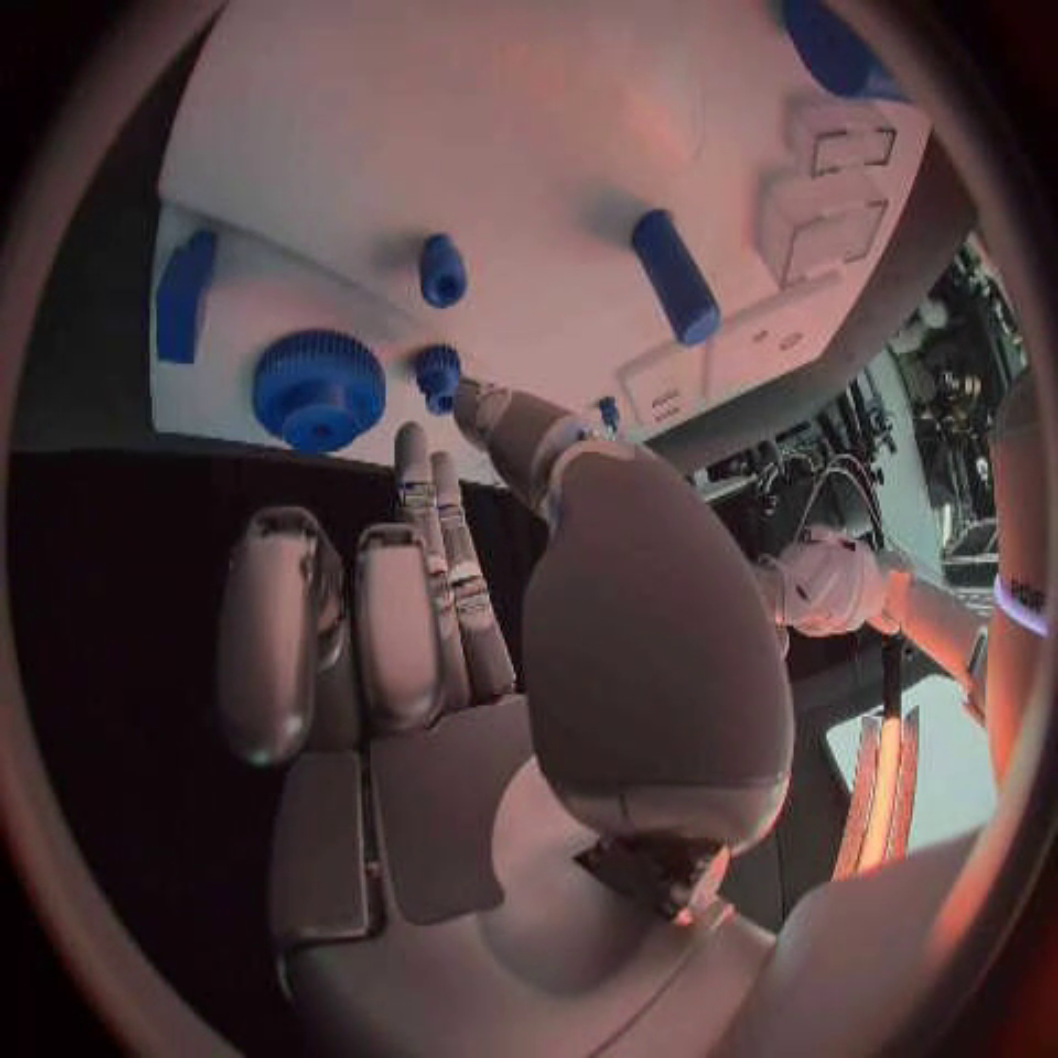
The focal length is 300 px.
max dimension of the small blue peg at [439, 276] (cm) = 1.8
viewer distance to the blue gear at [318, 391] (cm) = 9.6
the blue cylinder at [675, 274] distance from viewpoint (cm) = 7.2
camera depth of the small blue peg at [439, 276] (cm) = 6.7
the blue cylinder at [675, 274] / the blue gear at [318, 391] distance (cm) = 13.1
